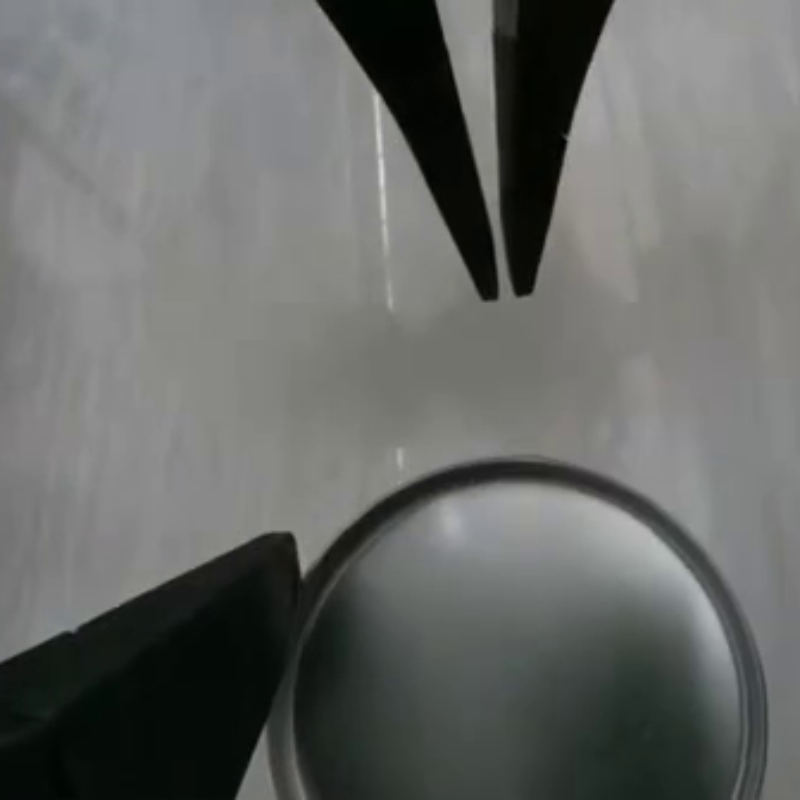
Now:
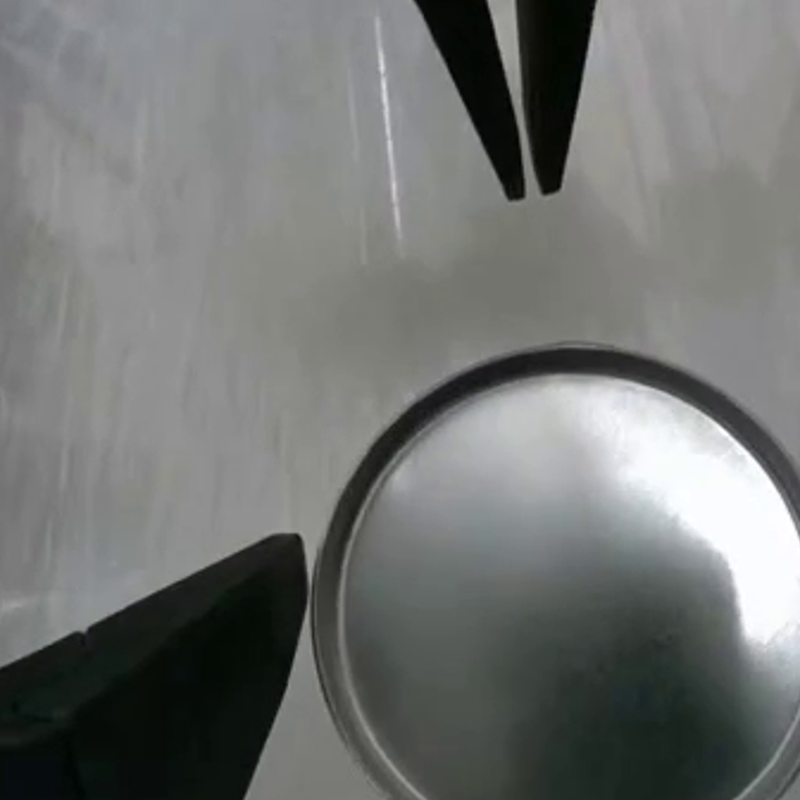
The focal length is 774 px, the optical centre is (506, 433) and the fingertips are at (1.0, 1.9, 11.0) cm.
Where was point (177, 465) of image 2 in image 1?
[159, 516]
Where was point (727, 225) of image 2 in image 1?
[709, 287]
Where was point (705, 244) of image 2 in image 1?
[687, 306]
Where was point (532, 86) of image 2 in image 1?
[507, 183]
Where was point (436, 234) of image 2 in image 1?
[427, 294]
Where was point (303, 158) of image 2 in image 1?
[298, 216]
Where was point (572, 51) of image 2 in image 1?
[548, 156]
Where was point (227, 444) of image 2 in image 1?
[210, 495]
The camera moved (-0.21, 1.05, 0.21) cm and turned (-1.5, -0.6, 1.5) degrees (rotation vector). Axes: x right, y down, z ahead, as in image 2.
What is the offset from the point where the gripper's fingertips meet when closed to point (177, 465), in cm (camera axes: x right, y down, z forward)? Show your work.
Match in image 1: (159, 516)
Lens distortion: small
With the camera's turn undone = (159, 516) rotated by (1.5, 0.6, -1.5) degrees = (172, 504)
Parallax in y = 504 − 465 = 39 px
Pixels from centre = 504 − 433 = 71 px
Depth = (focal length × move down − pixels from centre × move ahead) ÷ parallax = (774 × 1.05 − 71 × 0.21) ÷ 39 = (812.7 − 14.91) ÷ 39 = 797.79 ÷ 39 = 20.5 cm
Right of the camera = (x − centre x) × depth ÷ focal length = (177 − 506) × 20.5 ÷ 774 = -8.7 cm
Down from the camera = (y − centre y) × depth ÷ focal length = (465 − 433) × 20.5 ÷ 774 = 0.8 cm
From the fingertips = (right, down, depth) − fingertips = (-8.7, 0.8, 20.5) − (1.0, 1.9, 11.0) = (-9.7, -1.1, 9.5) cm
Between the fingers? no
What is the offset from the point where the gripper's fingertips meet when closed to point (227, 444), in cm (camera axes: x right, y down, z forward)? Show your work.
Match in image 1: (210, 495)
Lens distortion: small
With the camera's turn undone = (210, 495) rotated by (1.5, 0.6, -1.5) degrees = (221, 482)
Parallax in y = 482 − 444 = 38 px
Pixels from centre = 482 − 433 = 49 px
Depth = (focal length × move down − pixels from centre × move ahead) ÷ parallax = (774 × 1.05 − 49 × 0.21) ÷ 38 = (812.7 − 10.29) ÷ 38 = 802.41 ÷ 38 = 21.1 cm
Right of the camera = (x − centre x) × depth ÷ focal length = (227 − 506) × 21.1 ÷ 774 = -7.6 cm
Down from the camera = (y − centre y) × depth ÷ focal length = (444 − 433) × 21.1 ÷ 774 = 0.3 cm
From the fingertips = (right, down, depth) − fingertips = (-7.6, 0.3, 21.1) − (1.0, 1.9, 11.0) = (-8.6, -1.6, 10.1) cm
Between the fingers? no
